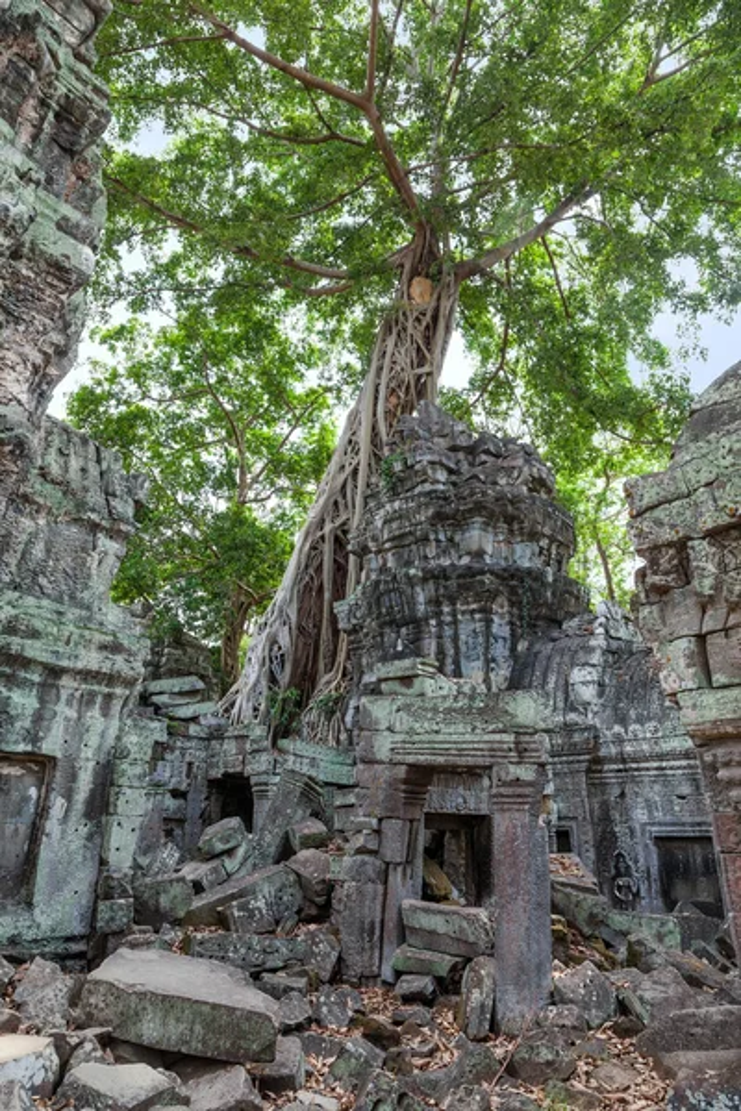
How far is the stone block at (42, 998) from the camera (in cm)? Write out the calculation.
Edge pixels: (57, 964), (33, 1027)
Actual size ≈ 30.7 cm
Size in pixels = √((57 − 33)² + (1027 − 964)²) = 67 px
Focal length ≈ 760 px
Depth = focal length × actual size / size in pixels = 760 × 30.7 / 67 = 348.2 cm
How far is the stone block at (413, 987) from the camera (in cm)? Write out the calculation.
Edge pixels: (394, 990), (437, 990)
Actual size ≈ 26.0 cm
Size in pixels = 437 − 394 = 43 px
Depth = focal length × actual size / size in pixels = 760 × 26.0 / 43 = 459.5 cm
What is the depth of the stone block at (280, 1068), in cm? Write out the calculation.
Edge pixels: (279, 1035), (279, 1093)
Actual size ≈ 24.3 cm
Size in pixels = 1093 − 1035 = 58 px
Depth = focal length × actual size / size in pixels = 760 × 24.3 / 58 = 318.4 cm
